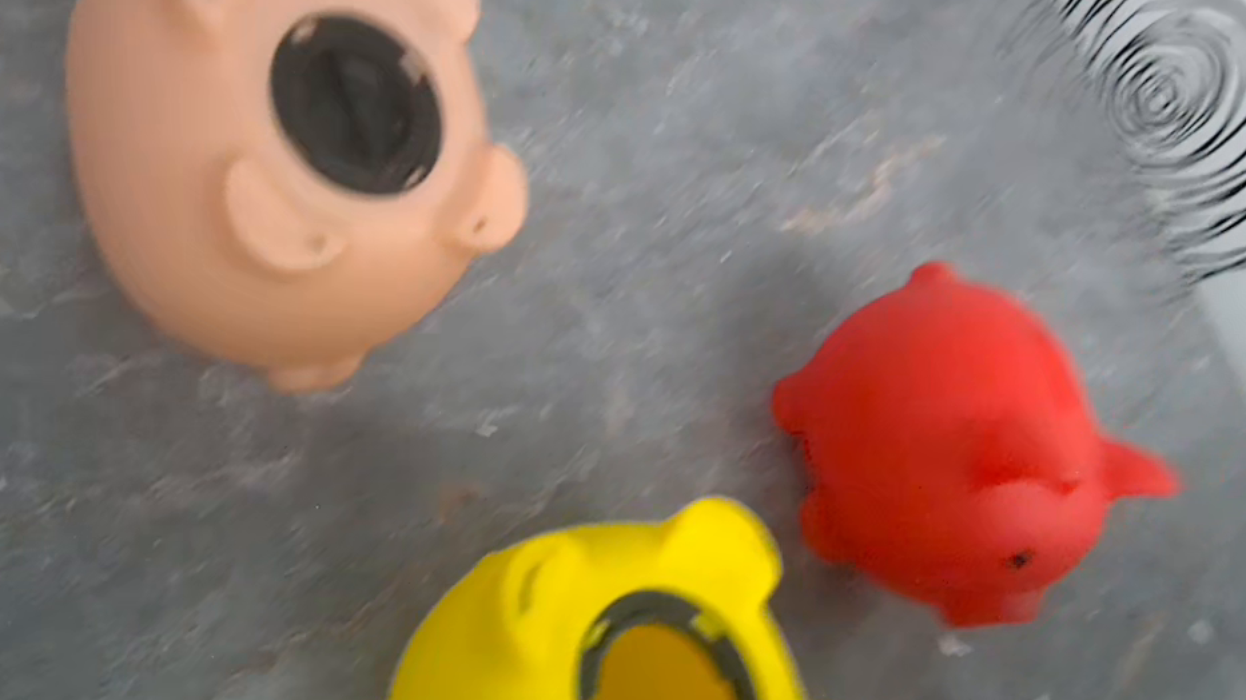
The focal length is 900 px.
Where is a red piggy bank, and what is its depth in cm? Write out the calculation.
Position in the image: (962, 461)
Edge pixels: (833, 561), (1068, 355)
Span in pixels = √((1068 − 833)² + (561 − 355)²) = 313 px
True span ≈ 11.1 cm
Distance from the camera = focal length × true span / span in pixels = 900 × 11.1 / 313 = 31.9 cm
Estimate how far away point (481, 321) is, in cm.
32.1
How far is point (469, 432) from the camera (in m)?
0.300
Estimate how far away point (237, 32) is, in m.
0.196
